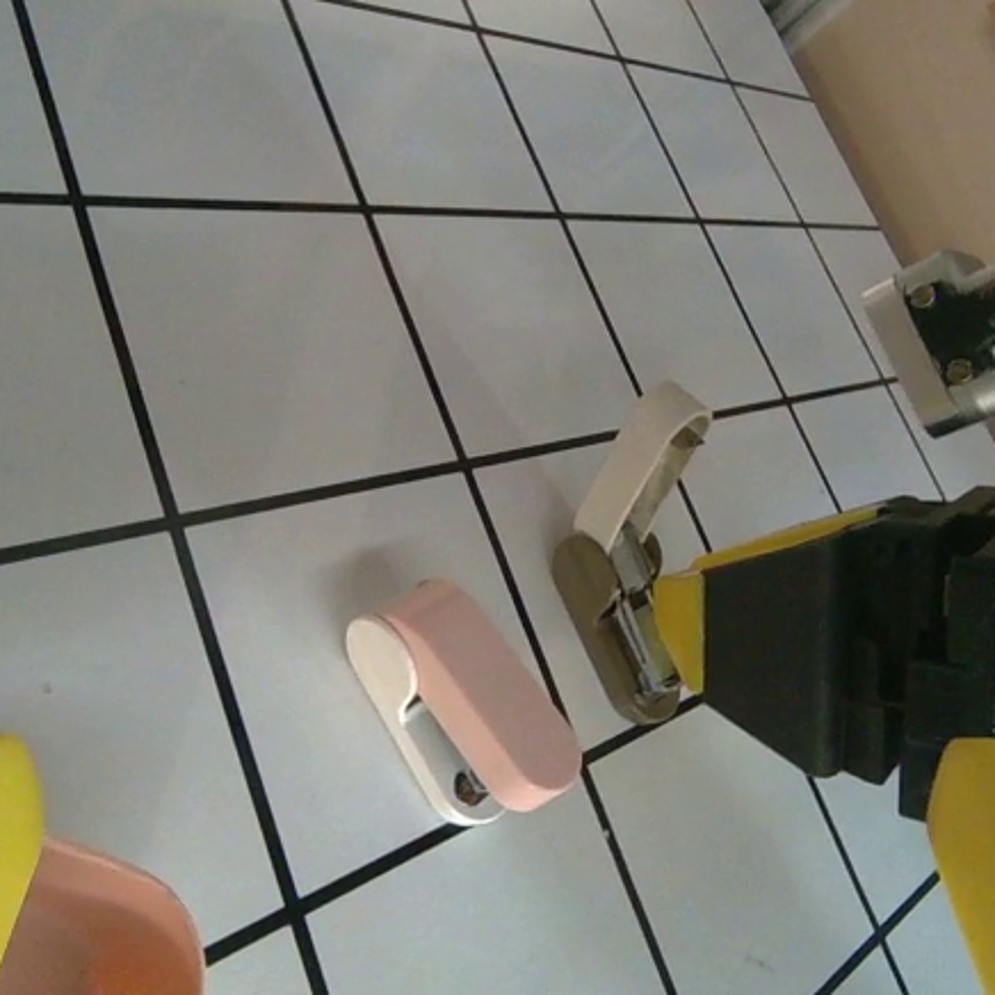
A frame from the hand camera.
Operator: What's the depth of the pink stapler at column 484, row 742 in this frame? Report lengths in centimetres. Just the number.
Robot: 22.1
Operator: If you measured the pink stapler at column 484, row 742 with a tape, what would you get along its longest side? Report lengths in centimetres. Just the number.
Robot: 6.0
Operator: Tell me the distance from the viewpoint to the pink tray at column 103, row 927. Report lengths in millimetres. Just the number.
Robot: 180
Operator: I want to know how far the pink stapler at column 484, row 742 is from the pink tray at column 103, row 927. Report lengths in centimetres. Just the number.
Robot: 9.1
